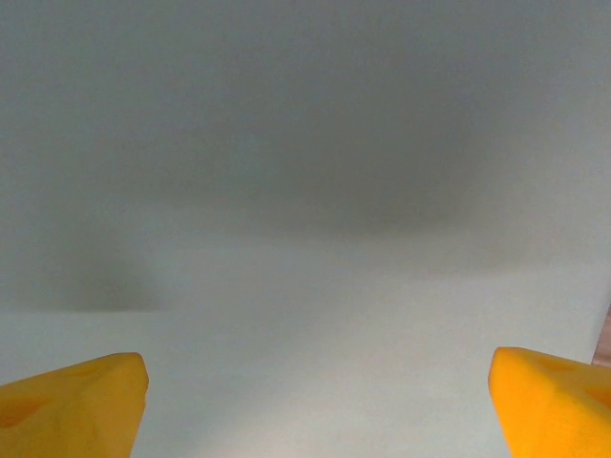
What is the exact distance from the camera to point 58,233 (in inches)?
3.83

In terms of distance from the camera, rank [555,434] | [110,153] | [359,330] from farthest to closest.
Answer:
[359,330] > [110,153] > [555,434]

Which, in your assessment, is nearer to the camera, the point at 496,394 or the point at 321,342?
the point at 496,394

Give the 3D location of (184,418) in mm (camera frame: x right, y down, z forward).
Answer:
(-43, 65, 128)

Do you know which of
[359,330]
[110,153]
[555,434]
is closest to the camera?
[555,434]

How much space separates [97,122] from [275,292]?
0.063m

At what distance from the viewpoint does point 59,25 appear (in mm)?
79

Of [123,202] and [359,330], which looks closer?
[123,202]

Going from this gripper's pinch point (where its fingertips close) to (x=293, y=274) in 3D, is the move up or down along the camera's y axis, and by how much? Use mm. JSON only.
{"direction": "up", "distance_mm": 22}

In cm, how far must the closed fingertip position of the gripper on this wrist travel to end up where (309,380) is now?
3.5

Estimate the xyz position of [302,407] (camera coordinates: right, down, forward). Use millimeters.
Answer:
(-3, 62, 130)

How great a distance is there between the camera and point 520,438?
81 millimetres

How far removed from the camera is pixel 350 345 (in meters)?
0.120

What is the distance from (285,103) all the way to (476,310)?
86 millimetres

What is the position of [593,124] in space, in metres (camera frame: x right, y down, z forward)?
(0.073, -0.027, 0.096)

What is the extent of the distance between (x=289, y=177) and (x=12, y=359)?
10.2 cm

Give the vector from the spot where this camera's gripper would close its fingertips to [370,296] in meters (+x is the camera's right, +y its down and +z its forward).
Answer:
(0.017, -0.015, 0.020)

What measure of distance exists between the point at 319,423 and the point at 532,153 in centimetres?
11.1

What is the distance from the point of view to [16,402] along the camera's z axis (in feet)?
0.235

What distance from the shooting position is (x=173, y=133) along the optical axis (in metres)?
0.089

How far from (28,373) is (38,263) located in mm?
41

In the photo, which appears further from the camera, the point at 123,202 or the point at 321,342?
the point at 321,342

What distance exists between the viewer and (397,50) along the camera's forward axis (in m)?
0.085

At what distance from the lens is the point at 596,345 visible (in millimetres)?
128

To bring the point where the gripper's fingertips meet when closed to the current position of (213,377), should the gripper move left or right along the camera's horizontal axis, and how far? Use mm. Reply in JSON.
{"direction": "left", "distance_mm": 33}

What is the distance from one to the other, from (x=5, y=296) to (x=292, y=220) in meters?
0.083

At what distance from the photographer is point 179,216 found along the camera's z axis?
98 millimetres
